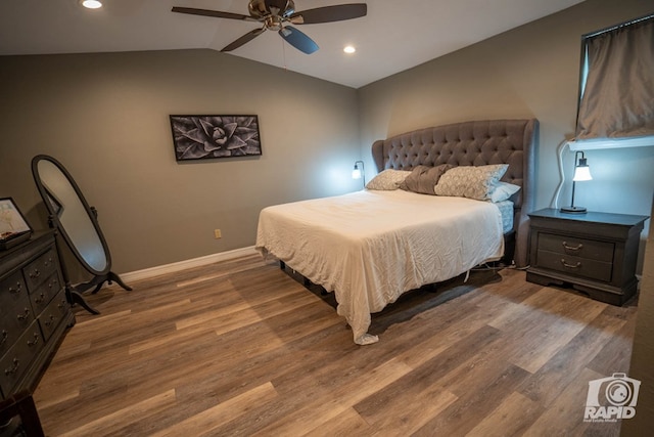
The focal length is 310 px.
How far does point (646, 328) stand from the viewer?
30.9 inches

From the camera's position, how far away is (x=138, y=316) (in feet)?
8.64

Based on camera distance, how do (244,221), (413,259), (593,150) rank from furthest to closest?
1. (244,221)
2. (593,150)
3. (413,259)

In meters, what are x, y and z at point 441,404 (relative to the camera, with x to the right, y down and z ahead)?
(0.57, 0.92, 1.51)

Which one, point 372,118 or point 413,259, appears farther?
point 372,118

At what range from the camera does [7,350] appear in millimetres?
1643

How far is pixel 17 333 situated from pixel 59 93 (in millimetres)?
2392

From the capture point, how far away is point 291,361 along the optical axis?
1.90 meters

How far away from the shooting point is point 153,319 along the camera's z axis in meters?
2.56

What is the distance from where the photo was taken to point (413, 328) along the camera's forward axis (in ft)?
7.07

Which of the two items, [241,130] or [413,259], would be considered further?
[241,130]

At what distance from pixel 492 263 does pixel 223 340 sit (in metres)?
2.65

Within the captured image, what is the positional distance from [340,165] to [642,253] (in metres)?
3.49

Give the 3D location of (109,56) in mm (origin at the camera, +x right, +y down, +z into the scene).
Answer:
(-2238, -1664, 3150)

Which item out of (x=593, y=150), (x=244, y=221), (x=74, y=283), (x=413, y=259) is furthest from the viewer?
(x=244, y=221)

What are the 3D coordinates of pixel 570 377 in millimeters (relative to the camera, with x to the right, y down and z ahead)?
(1291, 839, 1620)

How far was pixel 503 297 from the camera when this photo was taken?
2.50m

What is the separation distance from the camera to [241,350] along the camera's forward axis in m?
2.06

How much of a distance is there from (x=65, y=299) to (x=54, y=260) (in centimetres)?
34

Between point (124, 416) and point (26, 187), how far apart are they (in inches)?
105

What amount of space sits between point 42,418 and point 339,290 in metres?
1.74

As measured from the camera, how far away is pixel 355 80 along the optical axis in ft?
14.8
